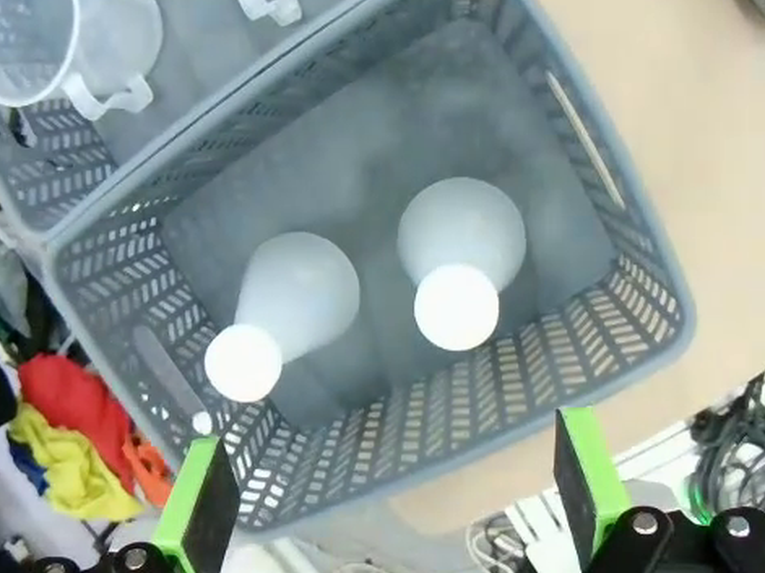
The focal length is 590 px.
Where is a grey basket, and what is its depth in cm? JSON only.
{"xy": [377, 411], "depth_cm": 41.3}
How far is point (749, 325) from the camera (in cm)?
36.5
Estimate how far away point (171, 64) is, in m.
0.395
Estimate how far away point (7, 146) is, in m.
0.330
